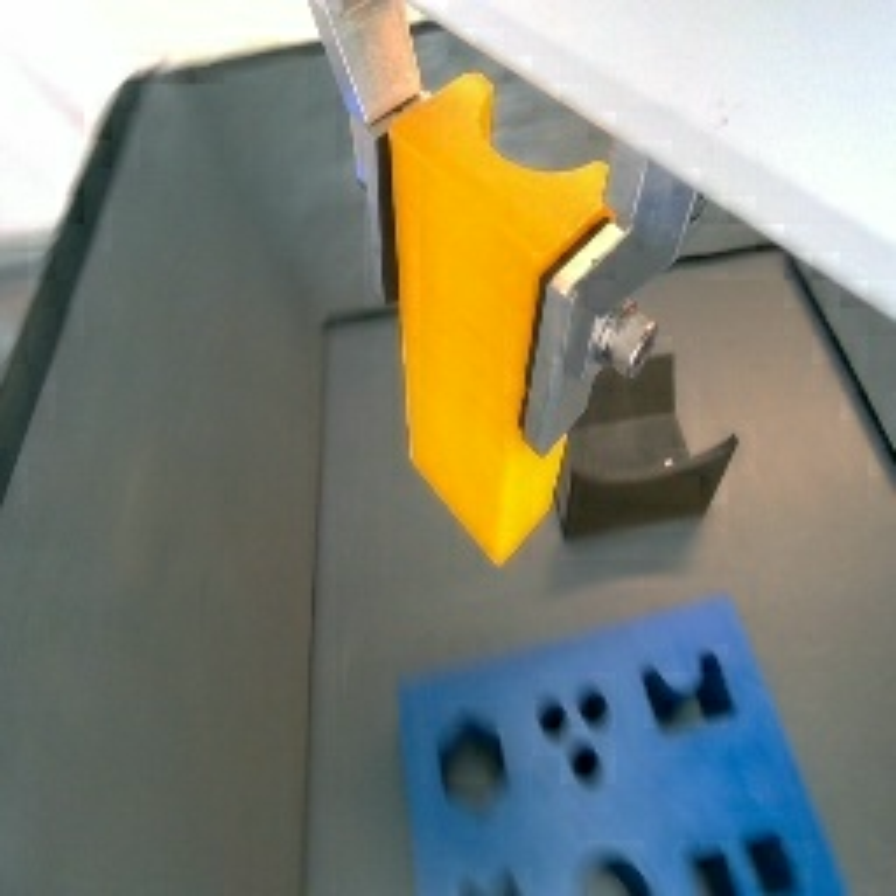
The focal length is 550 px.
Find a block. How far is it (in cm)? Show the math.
Location: (642, 757)
Opposite edges: (406, 786), (785, 745)
Apparent size = √((785 − 406)² + (786 − 745)²) = 381 px
Actual size ≈ 22.9 cm
Distance = focal length × actual size / apparent size = 550 × 22.9 / 381 = 33.1 cm
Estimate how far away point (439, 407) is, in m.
0.168
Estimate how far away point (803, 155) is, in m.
0.063
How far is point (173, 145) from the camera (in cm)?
51.1
